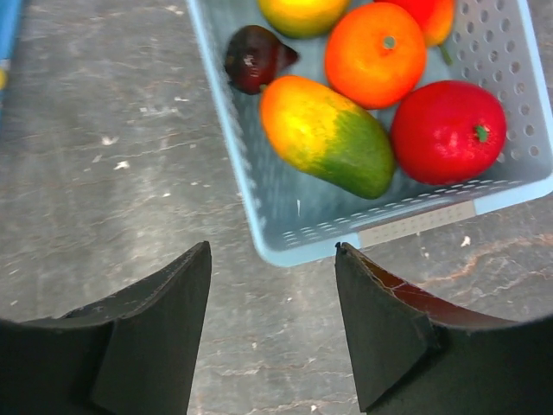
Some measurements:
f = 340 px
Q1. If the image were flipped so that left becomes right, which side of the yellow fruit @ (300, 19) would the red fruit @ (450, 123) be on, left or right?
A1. Left.

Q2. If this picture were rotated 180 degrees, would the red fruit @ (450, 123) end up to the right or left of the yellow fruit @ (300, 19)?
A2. Left.

